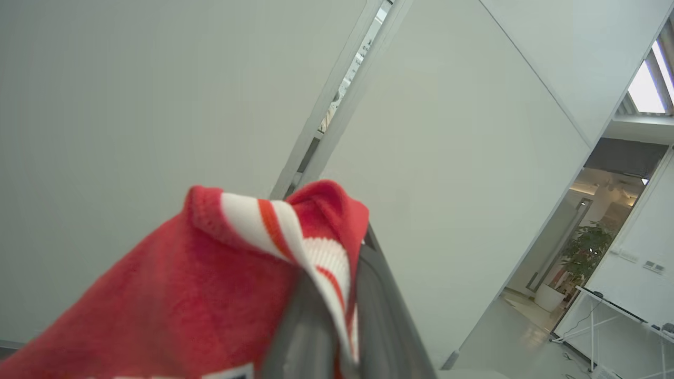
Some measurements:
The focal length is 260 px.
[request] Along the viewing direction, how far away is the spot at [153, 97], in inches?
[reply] 18.2 in
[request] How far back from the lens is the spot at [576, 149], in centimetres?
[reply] 84.9 cm
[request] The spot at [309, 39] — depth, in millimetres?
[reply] 518 mm
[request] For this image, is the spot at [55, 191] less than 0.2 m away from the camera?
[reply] no
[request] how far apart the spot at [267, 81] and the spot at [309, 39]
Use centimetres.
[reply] 12.1 cm
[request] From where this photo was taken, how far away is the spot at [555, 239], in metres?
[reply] 3.689 m
